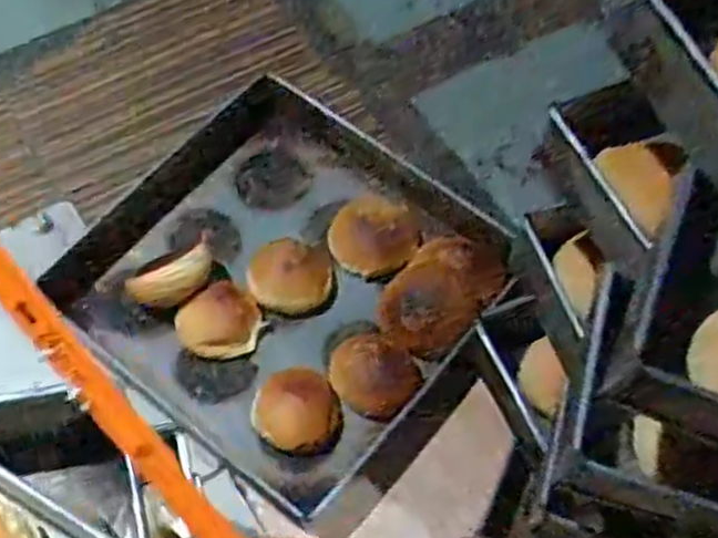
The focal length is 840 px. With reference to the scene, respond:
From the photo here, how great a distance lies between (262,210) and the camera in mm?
1066

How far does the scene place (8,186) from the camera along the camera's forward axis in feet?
3.41

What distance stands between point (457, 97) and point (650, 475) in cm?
65.6

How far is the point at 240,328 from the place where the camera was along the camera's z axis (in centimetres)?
95.6

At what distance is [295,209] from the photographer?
3.500 ft

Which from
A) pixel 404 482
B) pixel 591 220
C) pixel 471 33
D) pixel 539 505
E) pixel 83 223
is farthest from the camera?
pixel 471 33

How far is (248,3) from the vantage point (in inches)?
46.73

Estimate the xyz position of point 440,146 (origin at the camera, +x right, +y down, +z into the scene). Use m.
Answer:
(0.109, -0.167, 1.225)

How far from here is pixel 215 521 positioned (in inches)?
10.57

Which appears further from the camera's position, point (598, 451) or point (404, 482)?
point (404, 482)

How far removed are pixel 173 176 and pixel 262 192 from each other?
11.3 centimetres

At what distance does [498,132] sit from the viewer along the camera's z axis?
1150mm

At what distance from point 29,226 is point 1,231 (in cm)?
4.1

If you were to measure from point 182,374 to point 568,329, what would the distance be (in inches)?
16.84

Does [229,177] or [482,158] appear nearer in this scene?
[229,177]

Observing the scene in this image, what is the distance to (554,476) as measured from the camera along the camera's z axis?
746 mm

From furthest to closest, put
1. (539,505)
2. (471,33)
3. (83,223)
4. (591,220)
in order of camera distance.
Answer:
1. (471,33)
2. (83,223)
3. (539,505)
4. (591,220)

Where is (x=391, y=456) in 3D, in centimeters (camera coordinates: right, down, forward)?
(3.5, 20.5, 91.6)

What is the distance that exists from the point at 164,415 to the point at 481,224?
1.408ft

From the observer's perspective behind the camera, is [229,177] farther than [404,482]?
Yes

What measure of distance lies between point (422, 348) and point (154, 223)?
1.206 feet

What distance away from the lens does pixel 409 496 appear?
90.4cm

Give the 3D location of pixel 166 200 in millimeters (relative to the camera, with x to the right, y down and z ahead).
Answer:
(-239, -85, 1035)
